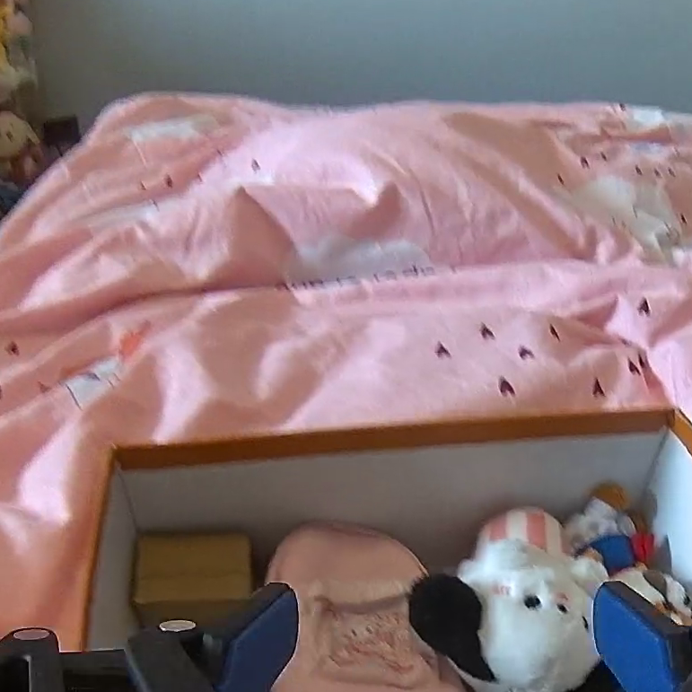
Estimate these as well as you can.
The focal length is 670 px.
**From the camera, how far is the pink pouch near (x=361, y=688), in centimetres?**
27.1 cm

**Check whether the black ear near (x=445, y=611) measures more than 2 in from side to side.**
no

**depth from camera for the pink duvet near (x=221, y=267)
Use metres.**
0.588 m

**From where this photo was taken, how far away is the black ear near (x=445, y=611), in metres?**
0.291 m

